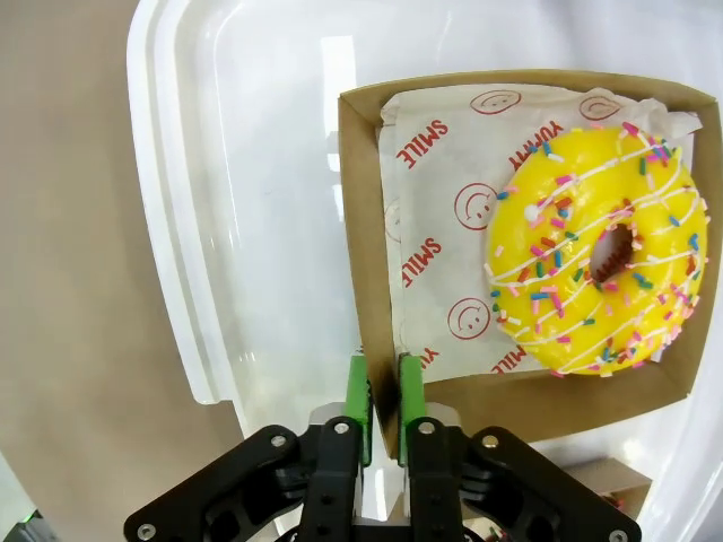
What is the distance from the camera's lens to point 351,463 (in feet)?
0.299

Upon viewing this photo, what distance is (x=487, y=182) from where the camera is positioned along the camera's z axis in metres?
0.145

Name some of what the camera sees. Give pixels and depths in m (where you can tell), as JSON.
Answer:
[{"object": "brown cardboard tray", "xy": [373, 281], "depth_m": 0.141}, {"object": "yellow sprinkled donut", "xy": [599, 255]}]

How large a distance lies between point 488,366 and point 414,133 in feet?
0.331

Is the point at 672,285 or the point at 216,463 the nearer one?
the point at 216,463

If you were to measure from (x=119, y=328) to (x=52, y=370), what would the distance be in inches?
2.79

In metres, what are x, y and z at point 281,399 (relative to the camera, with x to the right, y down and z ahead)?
(-0.039, 0.054, 0.177)

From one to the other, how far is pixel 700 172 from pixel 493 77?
0.311ft

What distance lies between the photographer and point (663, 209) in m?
0.112

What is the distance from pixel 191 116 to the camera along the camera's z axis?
0.421ft

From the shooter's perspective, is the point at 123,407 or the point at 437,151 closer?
the point at 437,151

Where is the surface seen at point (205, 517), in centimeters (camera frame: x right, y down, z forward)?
(-3.6, 5.2, 7.5)

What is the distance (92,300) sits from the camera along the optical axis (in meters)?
0.171

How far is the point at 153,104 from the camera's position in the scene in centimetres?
11.9

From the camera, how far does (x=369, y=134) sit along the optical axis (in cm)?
13.5

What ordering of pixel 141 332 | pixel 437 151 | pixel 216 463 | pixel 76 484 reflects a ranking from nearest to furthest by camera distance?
pixel 216 463 < pixel 437 151 < pixel 141 332 < pixel 76 484

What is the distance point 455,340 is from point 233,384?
0.302 feet

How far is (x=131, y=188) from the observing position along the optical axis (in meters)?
0.154
